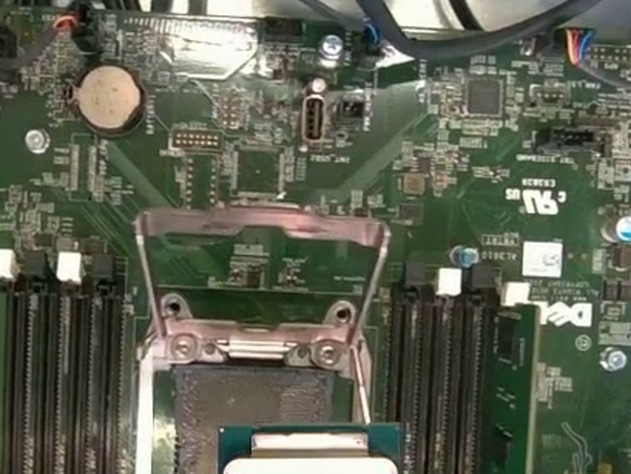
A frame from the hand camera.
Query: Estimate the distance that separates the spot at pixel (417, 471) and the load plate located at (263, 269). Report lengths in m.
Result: It comes to 0.085 metres.
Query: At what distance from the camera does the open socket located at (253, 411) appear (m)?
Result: Approximately 0.196 metres.
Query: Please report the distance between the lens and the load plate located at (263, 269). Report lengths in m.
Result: Depth: 0.202 metres.
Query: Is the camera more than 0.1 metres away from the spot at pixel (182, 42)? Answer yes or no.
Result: Yes.
